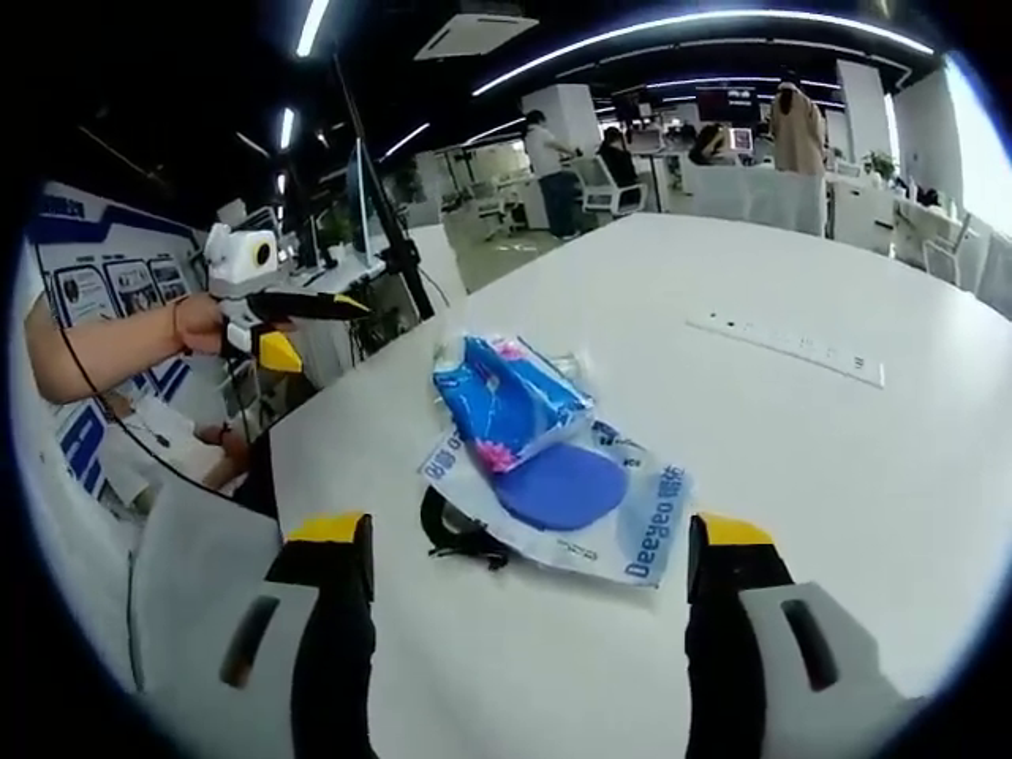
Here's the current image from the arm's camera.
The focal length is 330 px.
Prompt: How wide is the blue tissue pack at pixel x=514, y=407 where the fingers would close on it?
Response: Width-wise, the blue tissue pack at pixel x=514, y=407 comes in at 10.5 cm.

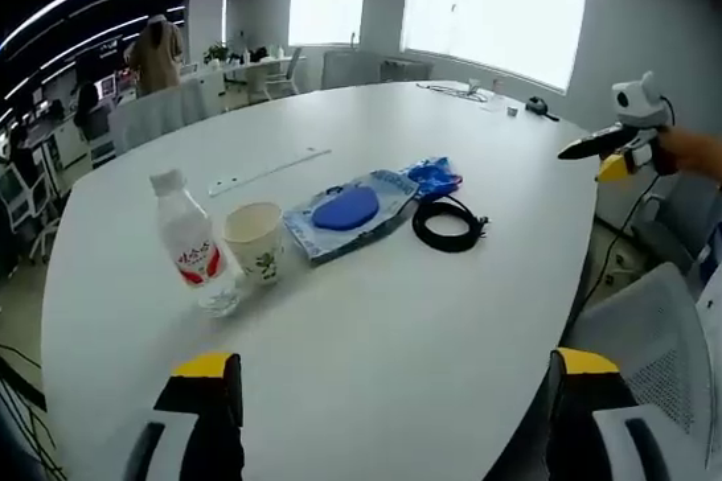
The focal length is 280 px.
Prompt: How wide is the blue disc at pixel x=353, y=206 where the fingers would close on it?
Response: Width-wise, the blue disc at pixel x=353, y=206 comes in at 10.3 cm.

